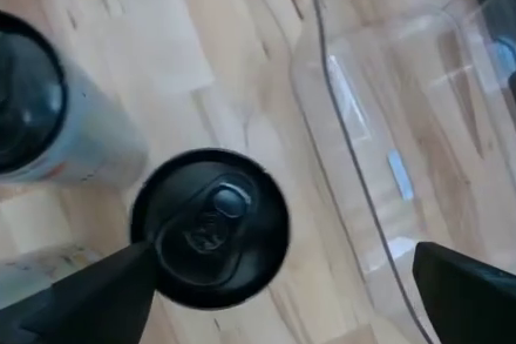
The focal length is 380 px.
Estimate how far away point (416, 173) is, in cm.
30.2
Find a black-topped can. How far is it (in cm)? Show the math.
Location: (4, 114)
Endpoints: (15, 182), (20, 18)
Apparent size = √((20 - 15)² + (182 - 18)²) = 164 px
Real size ≈ 5.3 cm
Distance from the camera = focal length × real size / apparent size = 380 × 5.3 / 164 = 12.3 cm
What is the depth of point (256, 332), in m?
0.285
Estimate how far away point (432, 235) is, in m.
0.302
